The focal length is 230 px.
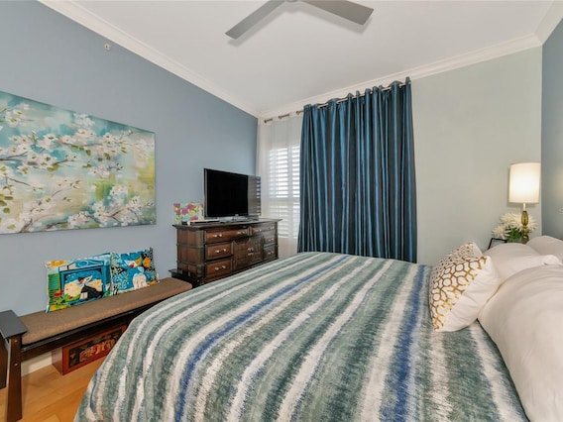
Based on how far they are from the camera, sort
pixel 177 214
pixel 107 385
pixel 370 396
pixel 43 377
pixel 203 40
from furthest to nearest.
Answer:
1. pixel 177 214
2. pixel 203 40
3. pixel 43 377
4. pixel 107 385
5. pixel 370 396

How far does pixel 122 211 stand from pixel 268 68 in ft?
7.27

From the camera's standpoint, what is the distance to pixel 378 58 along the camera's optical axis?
2.59 m

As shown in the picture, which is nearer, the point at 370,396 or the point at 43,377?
the point at 370,396

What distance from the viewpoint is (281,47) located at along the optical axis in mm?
2371

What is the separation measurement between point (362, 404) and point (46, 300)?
2.33 metres

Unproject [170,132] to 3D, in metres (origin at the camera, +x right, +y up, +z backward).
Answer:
(-1.25, 0.89, -2.64)

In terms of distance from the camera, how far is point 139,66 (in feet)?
7.67

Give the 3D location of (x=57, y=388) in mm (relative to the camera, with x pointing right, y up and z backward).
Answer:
(-1516, -1206, -1564)

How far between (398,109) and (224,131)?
2.31 meters

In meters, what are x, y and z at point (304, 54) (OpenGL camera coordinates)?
(0.25, 1.67, -2.51)

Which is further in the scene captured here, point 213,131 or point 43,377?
point 213,131

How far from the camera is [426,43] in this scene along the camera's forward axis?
2.35 meters

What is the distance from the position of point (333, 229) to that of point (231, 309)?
2430mm

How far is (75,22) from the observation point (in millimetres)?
1904

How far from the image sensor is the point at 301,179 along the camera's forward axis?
3.52 meters

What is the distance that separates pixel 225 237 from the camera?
106 inches

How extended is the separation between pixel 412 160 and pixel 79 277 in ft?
11.5

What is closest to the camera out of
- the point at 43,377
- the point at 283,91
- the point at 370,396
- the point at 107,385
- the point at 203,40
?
the point at 370,396

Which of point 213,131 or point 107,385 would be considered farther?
point 213,131

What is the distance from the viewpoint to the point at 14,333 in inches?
51.3

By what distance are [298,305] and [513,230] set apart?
227 centimetres

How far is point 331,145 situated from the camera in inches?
130
